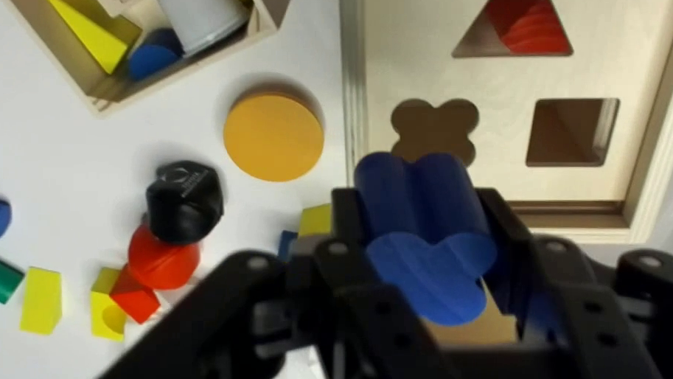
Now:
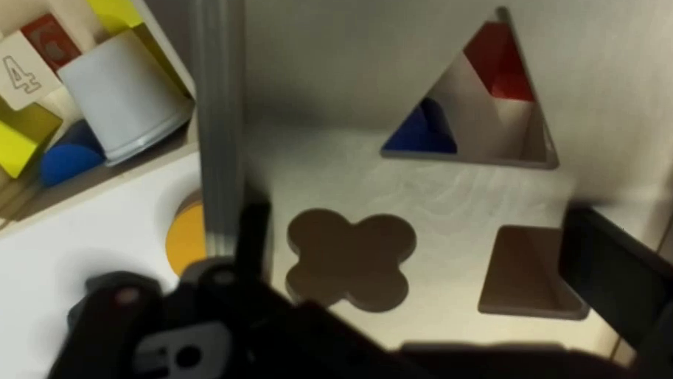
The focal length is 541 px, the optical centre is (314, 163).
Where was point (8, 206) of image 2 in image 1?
[108, 93]
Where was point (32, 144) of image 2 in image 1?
[123, 45]
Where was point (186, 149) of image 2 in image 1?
[246, 42]
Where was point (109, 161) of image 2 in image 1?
[186, 54]
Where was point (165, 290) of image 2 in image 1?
[220, 176]
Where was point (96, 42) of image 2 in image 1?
out of view
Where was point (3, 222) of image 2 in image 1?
[106, 103]
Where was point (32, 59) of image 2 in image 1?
out of view
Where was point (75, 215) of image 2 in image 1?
[150, 111]
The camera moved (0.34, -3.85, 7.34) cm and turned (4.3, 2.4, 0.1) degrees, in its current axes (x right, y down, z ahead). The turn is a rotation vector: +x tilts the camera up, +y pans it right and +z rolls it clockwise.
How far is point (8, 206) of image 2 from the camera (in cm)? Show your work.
Same point in image 1: (108, 93)
Lens distortion: small
Corrected for the turn = (108, 93) rotated by (-4.3, -2.4, -0.1) degrees = (83, 134)
Disparity in x = 83 - 8 = 75 px
Pixels from centre = 83 - 314 = -231 px
Depth = (focal length × move right - pixels from centre × move ahead) / disparity = (541 × 0.34 - (-231) × 7.34) / 75 = (183.94 - (-1695.54)) / 75 = 1879.48 / 75 = 25.1 cm
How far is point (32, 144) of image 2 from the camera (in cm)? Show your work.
Same point in image 1: (123, 45)
Lens distortion: small
Corrected for the turn = (123, 45) rotated by (-4.3, -2.4, -0.1) degrees = (100, 86)
Disparity in x = 100 - 32 = 68 px
Pixels from centre = 100 - 314 = -214 px
Depth = (focal length × move right - pixels from centre × move ahead) / disparity = (541 × 0.34 - (-214) × 7.34) / 68 = (183.94 - (-1570.76)) / 68 = 1754.7 / 68 = 25.8 cm
